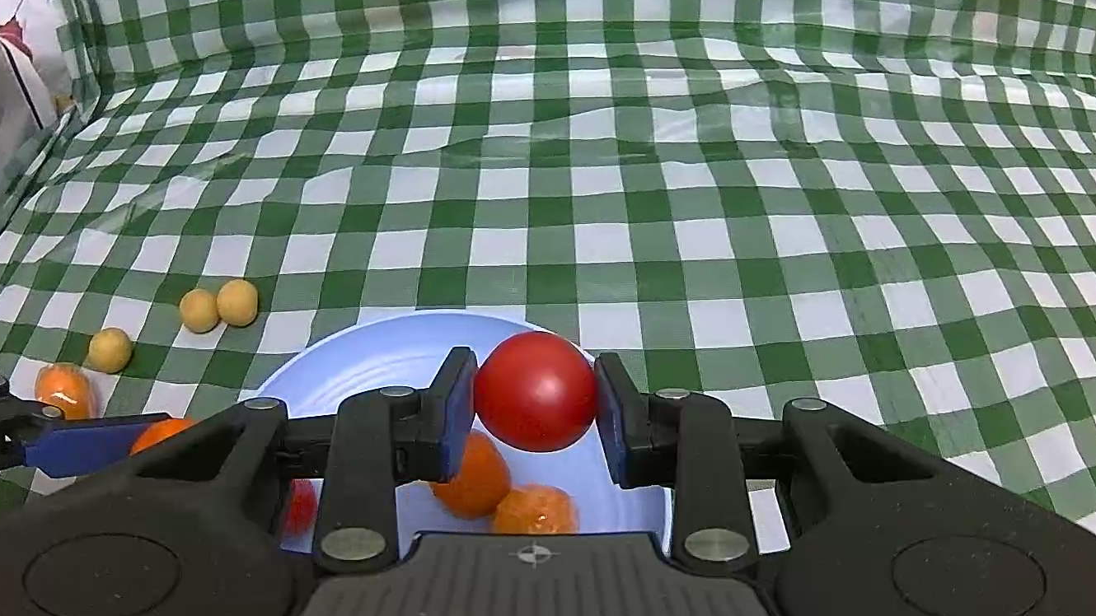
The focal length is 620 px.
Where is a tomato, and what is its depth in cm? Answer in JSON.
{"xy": [536, 403], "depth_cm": 12.8}
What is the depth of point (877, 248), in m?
0.35
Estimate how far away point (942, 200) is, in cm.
37.8
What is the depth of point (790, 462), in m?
0.08
